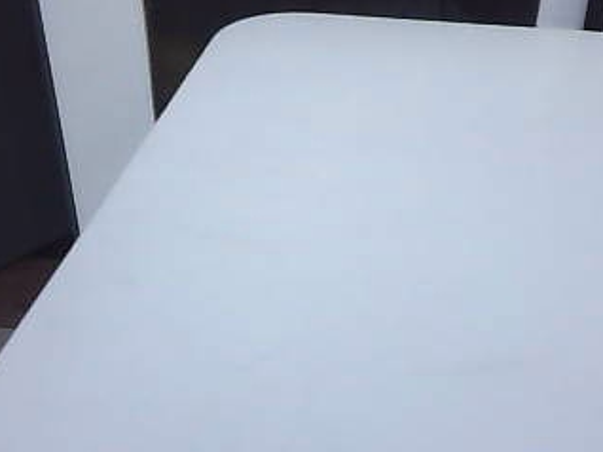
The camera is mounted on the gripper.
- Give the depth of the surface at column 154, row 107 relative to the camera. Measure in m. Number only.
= 0.620
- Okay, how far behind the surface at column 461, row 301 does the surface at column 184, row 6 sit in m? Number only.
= 0.273
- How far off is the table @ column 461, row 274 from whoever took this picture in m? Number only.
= 0.312
